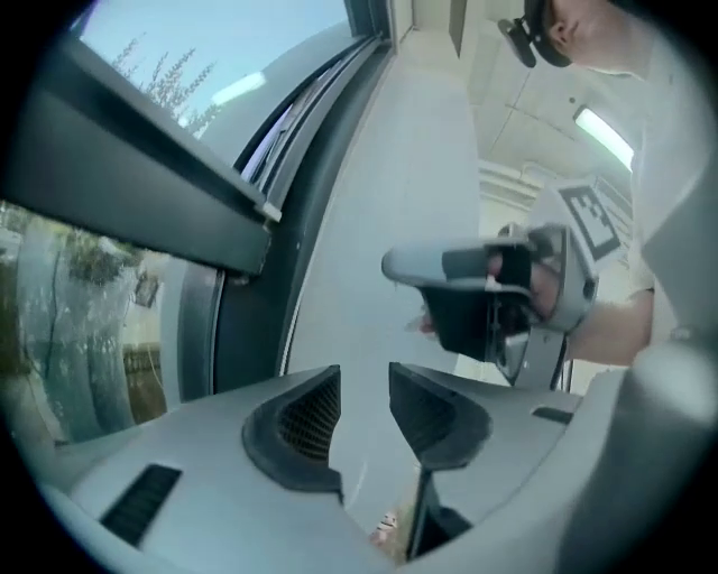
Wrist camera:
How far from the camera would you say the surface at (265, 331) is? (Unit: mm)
It's 208 mm away.
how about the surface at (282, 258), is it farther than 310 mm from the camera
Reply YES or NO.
NO
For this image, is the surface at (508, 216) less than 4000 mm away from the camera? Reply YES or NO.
YES
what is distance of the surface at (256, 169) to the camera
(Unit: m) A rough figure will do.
Depth: 0.24 m.
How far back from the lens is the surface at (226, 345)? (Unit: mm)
Depth: 216 mm.
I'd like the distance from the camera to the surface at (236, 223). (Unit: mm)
That's 158 mm.
